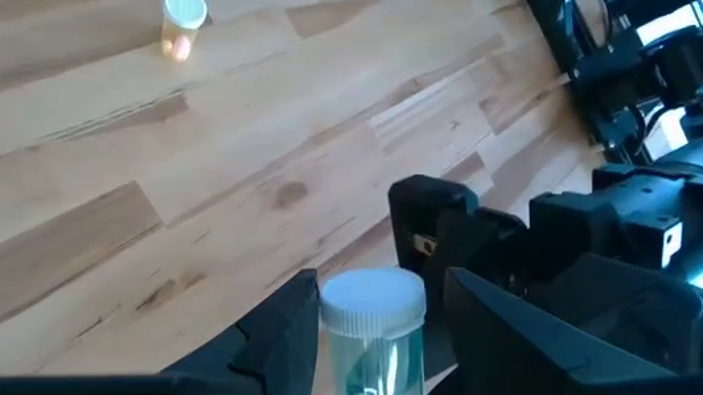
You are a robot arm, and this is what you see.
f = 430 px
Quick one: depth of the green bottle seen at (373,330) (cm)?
Looks like 10.7 cm.

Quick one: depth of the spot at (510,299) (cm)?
Looks like 8.6 cm.

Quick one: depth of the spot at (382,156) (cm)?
Looks like 41.8 cm.

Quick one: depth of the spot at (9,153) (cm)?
Looks like 27.5 cm.

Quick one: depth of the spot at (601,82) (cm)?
Looks like 56.9 cm.

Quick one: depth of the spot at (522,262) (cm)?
Looks like 17.3 cm.

